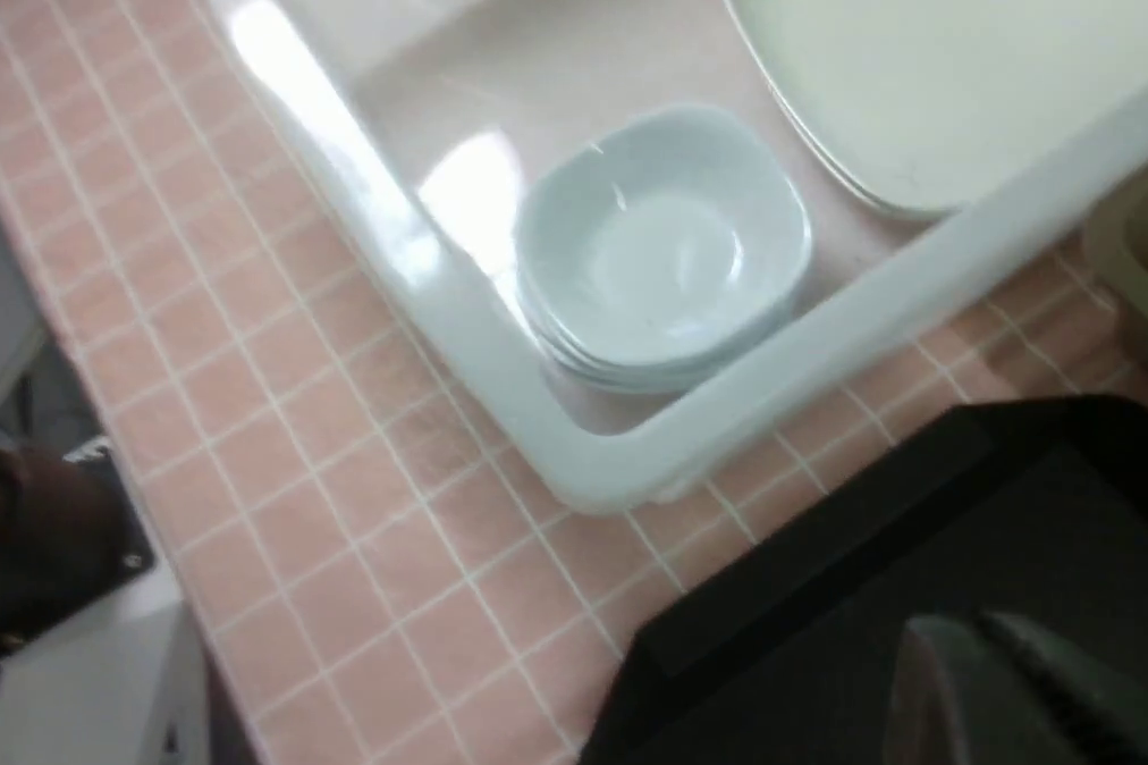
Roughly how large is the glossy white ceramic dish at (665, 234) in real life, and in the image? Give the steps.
Physical size ≈ 13.0 cm
Opposite edges: (529, 317), (790, 183)
Apparent size = √((790 − 529)² + (317 − 183)²) = 293 px
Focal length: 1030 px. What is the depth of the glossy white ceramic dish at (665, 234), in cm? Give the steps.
Distance from the camera = focal length × physical size ÷ apparent size = 1030 × 13.0 ÷ 293 = 45.7 cm
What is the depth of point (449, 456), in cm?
50.9
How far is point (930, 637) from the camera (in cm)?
10.2
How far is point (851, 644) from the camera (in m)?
0.442
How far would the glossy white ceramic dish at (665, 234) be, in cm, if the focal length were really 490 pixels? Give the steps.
Distance from the camera = focal length × physical size ÷ apparent size = 490 × 13.0 ÷ 293 = 21.7 cm
